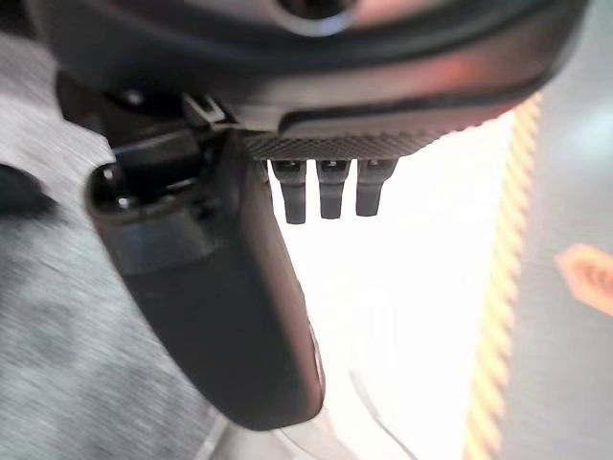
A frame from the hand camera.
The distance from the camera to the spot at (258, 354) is 7.3cm.
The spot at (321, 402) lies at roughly 10.3cm from the camera.
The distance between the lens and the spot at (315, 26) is 4.0cm.
